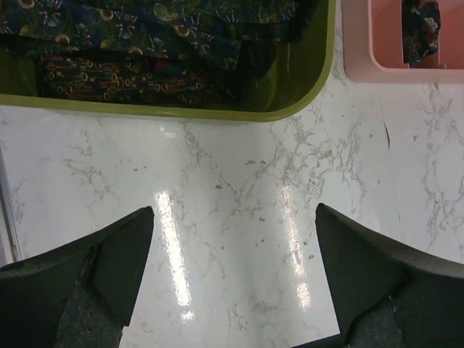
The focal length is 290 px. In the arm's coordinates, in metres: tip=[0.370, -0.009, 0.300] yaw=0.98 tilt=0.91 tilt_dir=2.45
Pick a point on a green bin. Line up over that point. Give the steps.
Green bin: pixel (217, 113)
Going straight down, the gripper lands at: (210, 192)
Error right in the picture ≈ -0.001 m
Error up in the picture ≈ 0.080 m
Picture right, in the arm's axes = (cos(yaw), sin(yaw)) = (cos(0.98), sin(0.98)) = (0.557, 0.830)
Picture up, in the arm's axes = (-sin(yaw), cos(yaw)) = (-0.830, 0.557)
Move = error right × picture right + error up × picture up = -0.001 × (0.557, 0.830) + 0.080 × (-0.830, 0.557) = (-0.067, 0.044) m
Target = tip + move = (0.370, -0.009) + (-0.067, 0.044) = (0.303, 0.035) m
Length of the move = √((-0.067)² + 0.044²) = 0.080 m
Lined up before moving (within 0.02 m)? 0.080 ≥ 0.02, so no
